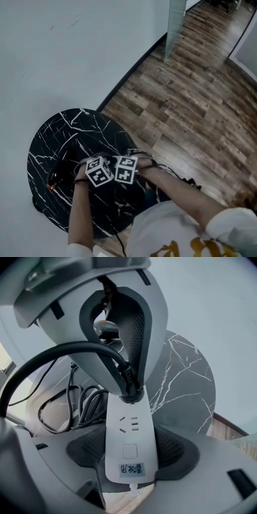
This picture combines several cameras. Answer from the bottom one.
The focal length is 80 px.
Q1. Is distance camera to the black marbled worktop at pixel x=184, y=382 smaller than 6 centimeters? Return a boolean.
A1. False

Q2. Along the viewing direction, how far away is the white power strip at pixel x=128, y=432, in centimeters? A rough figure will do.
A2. Approximately 6 centimeters.

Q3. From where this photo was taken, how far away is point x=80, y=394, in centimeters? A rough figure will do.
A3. Approximately 14 centimeters.

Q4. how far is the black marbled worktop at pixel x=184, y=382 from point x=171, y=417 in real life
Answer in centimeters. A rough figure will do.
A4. Approximately 8 centimeters.

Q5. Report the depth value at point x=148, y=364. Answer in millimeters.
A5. Approximately 83 millimeters.

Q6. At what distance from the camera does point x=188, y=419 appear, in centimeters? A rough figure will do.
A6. Approximately 9 centimeters.

